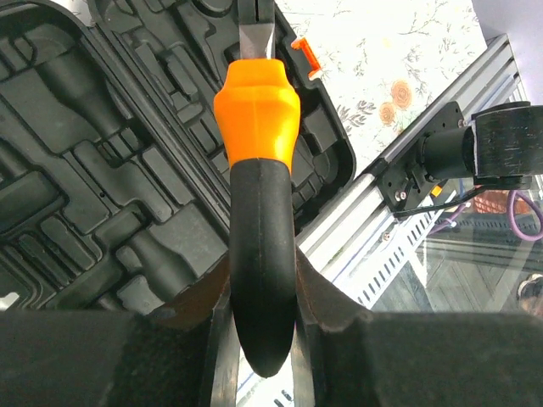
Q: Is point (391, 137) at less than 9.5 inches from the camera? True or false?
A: False
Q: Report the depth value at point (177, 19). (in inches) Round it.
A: ~10 inches
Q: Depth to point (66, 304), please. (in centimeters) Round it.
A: ~23 centimeters
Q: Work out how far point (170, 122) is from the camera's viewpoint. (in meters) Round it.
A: ~0.25 meters
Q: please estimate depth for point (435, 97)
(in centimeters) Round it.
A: ~46 centimeters
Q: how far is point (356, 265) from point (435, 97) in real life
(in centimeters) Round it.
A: ~27 centimeters
